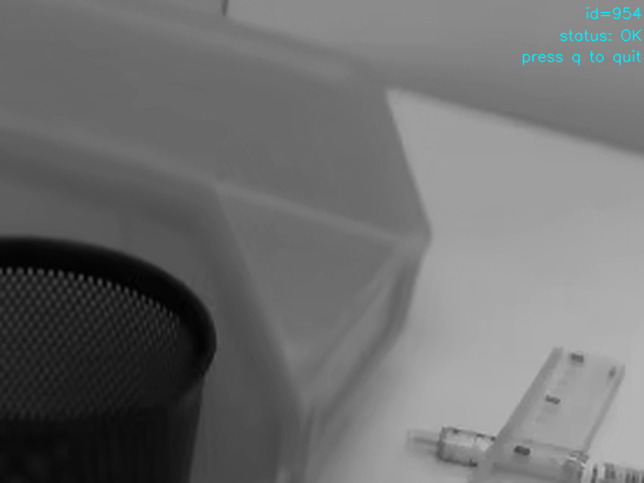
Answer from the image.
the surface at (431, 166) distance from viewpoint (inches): 29.3
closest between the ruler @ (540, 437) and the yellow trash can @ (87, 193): yellow trash can
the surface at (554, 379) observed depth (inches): 21.7
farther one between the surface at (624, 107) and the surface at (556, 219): surface at (624, 107)
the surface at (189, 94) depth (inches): 20.1
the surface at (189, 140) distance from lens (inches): 20.3
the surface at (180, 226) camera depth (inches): 15.1
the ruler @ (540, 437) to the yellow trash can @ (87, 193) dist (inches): 7.7
